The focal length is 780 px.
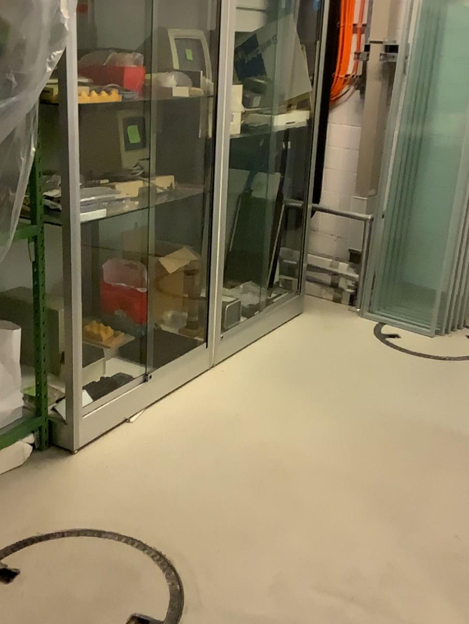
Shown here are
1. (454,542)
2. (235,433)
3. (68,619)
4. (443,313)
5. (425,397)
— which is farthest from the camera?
(443,313)

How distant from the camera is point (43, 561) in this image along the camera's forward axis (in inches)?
94.0

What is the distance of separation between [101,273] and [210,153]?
0.77 meters

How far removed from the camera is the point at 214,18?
3.53m

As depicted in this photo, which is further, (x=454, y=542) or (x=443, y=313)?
(x=443, y=313)

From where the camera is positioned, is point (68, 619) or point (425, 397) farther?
point (425, 397)

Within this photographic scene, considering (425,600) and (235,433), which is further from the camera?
(235,433)

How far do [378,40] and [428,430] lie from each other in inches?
104

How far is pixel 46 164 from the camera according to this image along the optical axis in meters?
2.60

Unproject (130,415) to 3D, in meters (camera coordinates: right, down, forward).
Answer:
(-0.44, 0.43, 3.28)

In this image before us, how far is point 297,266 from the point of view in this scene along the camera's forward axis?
499 centimetres

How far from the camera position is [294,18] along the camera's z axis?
413 cm

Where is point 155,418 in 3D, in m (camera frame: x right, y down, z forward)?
(-0.33, 0.45, 3.29)

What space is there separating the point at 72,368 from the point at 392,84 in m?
2.69

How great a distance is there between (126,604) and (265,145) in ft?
9.30

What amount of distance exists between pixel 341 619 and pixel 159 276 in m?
1.99

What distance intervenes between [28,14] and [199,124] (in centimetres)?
129

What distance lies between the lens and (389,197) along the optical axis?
4604 mm

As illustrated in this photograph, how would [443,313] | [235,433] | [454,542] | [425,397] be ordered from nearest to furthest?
[454,542] → [235,433] → [425,397] → [443,313]

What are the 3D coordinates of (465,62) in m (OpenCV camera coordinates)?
(1.21, -1.31, 4.00)

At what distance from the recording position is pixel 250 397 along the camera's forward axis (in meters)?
3.52

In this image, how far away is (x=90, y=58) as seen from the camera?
9.54 ft

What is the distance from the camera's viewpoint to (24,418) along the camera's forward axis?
2.90m
